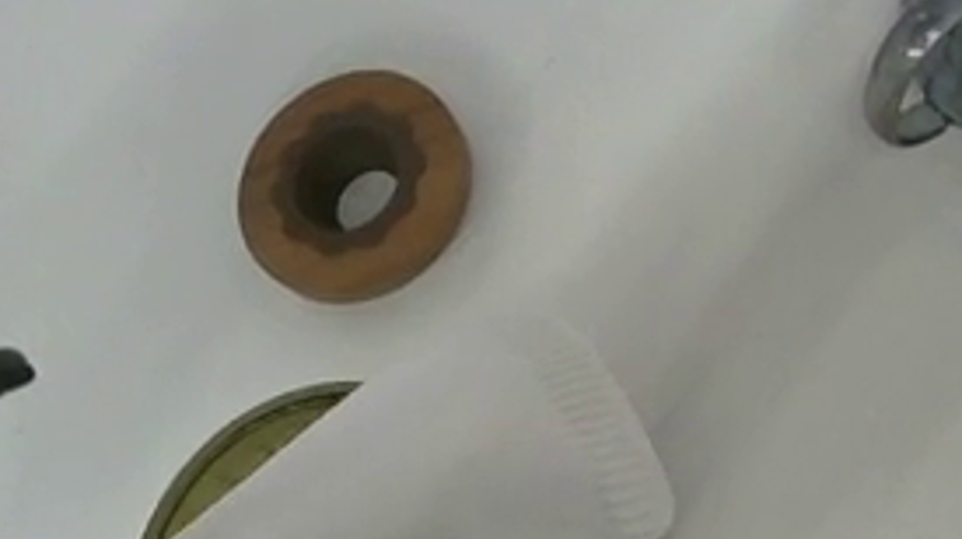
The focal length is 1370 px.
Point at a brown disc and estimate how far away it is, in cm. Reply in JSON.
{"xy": [362, 173], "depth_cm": 58.1}
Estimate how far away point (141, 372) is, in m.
0.597
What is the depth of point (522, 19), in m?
0.579
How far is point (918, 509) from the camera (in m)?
0.468
